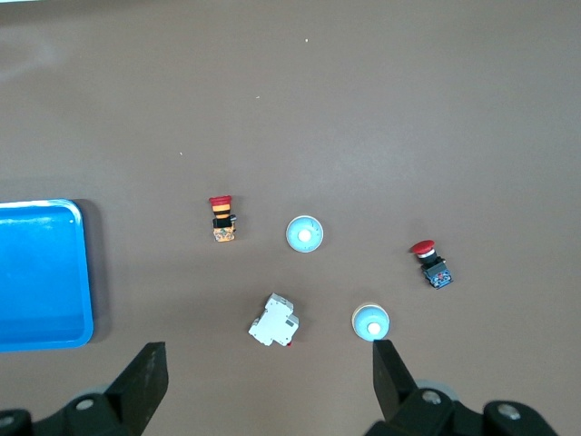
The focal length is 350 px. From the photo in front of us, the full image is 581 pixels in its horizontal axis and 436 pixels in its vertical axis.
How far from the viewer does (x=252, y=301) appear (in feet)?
2.072

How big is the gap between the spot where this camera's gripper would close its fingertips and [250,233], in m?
0.466

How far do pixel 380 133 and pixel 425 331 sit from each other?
1.171 feet

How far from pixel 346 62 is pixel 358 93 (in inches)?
2.22

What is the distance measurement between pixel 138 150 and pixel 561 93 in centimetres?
73.5

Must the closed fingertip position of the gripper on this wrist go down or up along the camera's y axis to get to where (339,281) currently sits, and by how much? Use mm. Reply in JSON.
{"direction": "down", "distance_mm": 49}

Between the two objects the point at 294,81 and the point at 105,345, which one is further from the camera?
the point at 105,345

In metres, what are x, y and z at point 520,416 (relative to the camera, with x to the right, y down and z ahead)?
(0.061, 0.052, 0.092)

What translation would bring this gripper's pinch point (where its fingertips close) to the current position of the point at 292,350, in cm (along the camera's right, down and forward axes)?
(1.2, 17.7, 47.0)

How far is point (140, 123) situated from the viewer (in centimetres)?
61.9

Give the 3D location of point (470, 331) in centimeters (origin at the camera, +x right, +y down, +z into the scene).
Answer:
(31.7, 20.0, 62.0)

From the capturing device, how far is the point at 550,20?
0.582 metres

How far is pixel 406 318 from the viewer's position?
623 mm

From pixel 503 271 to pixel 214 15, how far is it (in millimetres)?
671

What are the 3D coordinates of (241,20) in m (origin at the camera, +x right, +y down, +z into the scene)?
(-0.089, -0.343, 0.602)

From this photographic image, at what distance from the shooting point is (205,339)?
2.095 feet

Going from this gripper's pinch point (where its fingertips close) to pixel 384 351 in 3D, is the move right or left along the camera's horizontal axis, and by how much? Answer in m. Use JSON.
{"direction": "right", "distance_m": 0.046}

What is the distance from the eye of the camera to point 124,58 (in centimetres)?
61.3

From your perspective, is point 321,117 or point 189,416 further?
point 189,416

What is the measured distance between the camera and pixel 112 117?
620mm

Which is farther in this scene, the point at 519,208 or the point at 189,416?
the point at 189,416

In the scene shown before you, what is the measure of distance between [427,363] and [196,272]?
0.445 meters

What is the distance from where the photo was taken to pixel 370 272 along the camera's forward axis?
62.0cm

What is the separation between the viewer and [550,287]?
1.997 feet

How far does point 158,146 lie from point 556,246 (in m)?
0.719
